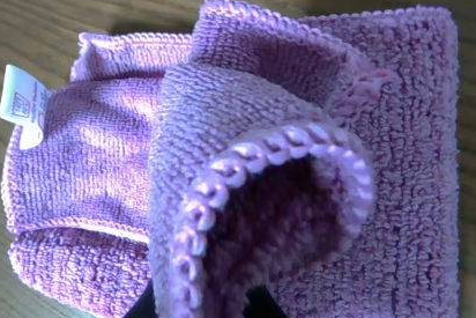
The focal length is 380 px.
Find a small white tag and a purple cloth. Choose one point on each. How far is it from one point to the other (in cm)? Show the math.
Small white tag: at (24, 98), depth ~ 14.9 cm
Purple cloth: at (245, 155), depth ~ 6.8 cm
Gap across the image ~ 8.0 cm
Depth gap = 14.9 - 6.8 = 8.1 cm
Distance = sqrt(gap across the image**2 + depth gap**2) = sqrt(8.0**2 + 8.1**2) = 11.4 cm
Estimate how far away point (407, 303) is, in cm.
11.0
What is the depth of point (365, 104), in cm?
10.9
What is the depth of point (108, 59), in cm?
16.4
